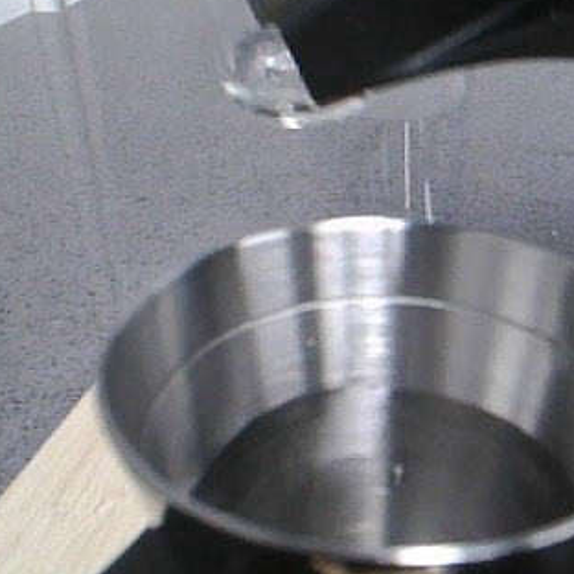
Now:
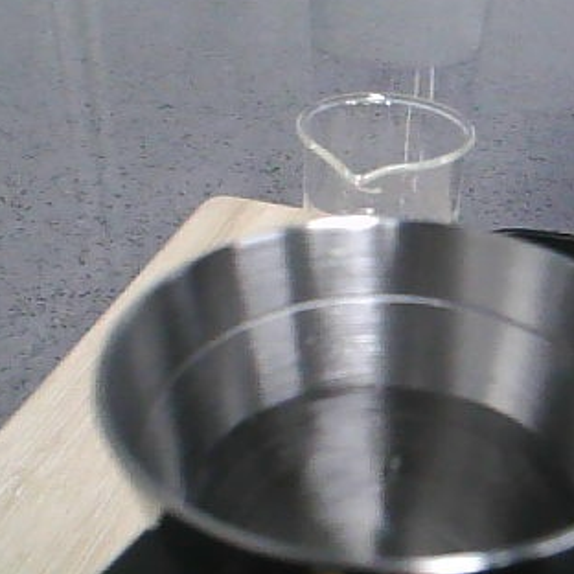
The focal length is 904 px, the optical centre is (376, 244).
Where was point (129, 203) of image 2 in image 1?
[101, 300]
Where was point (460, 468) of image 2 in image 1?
moved
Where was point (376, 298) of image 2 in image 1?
moved
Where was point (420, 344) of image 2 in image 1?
moved
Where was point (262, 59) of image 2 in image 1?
[233, 144]
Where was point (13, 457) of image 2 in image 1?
out of view
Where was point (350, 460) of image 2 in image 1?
moved
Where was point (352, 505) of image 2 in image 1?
moved
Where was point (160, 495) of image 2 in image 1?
on the gripper
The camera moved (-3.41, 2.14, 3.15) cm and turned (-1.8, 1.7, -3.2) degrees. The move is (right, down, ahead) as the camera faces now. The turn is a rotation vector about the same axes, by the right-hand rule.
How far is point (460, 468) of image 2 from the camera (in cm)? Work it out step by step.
Same point in image 1: it moved, so can't triangulate
Depth by eye ≈ 10.0 cm
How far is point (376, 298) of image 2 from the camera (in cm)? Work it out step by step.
Same point in image 1: it moved, so can't triangulate
Depth by eye ≈ 9.7 cm
